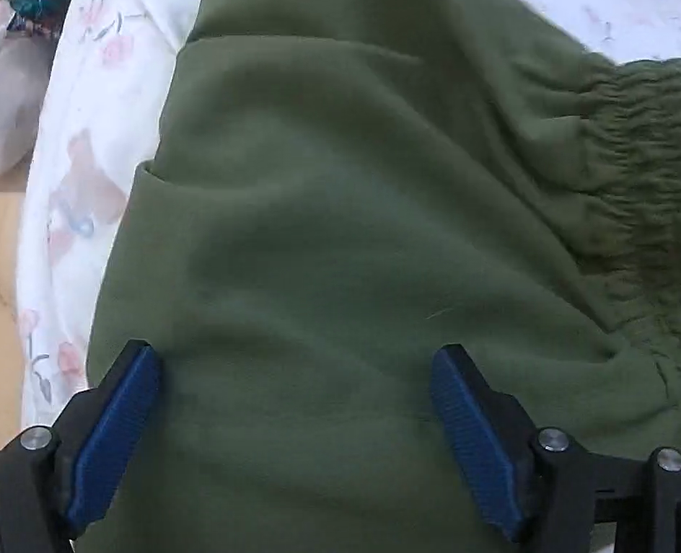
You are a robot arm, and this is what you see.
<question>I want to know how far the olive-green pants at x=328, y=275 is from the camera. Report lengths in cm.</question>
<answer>10.9 centimeters</answer>
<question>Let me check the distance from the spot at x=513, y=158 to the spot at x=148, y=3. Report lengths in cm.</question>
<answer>18.3 centimeters</answer>
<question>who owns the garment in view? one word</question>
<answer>Unknown</answer>
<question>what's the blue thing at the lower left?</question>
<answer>a gripper finger's pad</answer>
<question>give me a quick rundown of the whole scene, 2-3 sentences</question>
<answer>A dark green garment with a gathered elastic section on the right fills most of the view, lying on a white fabric with a pastel floral print. Two black gripper fingers with blue pads reach in from the bottom corners. A bit of tan surface and some partly cut-off items show along the left edge.</answer>
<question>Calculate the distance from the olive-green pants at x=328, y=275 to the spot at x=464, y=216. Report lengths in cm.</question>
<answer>4.4 centimeters</answer>
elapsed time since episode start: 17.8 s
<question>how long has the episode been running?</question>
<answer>17.8 s</answer>
